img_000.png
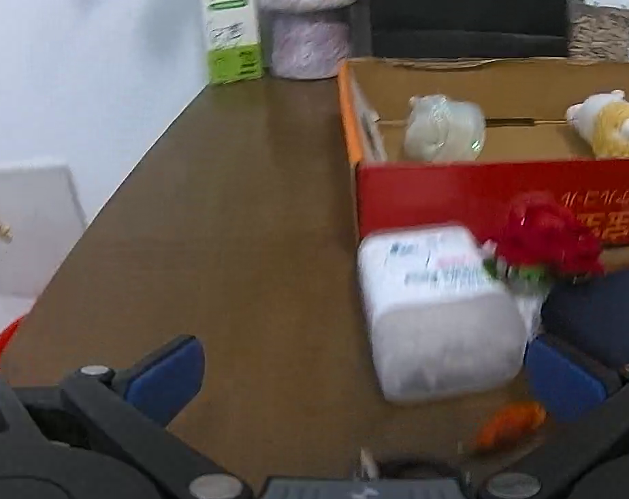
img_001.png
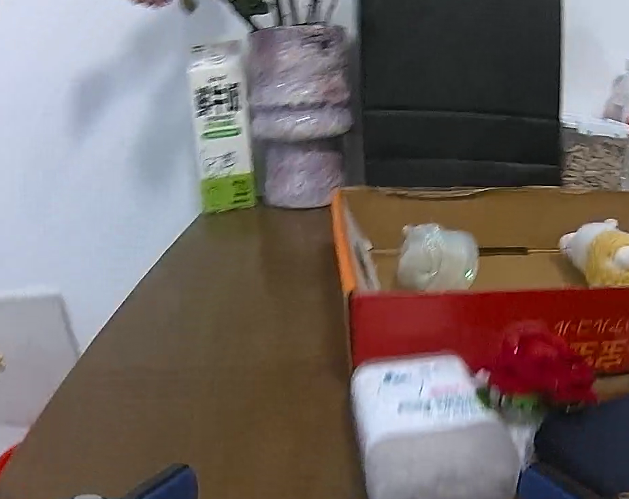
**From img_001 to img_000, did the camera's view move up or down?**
down

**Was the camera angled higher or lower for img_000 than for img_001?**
lower

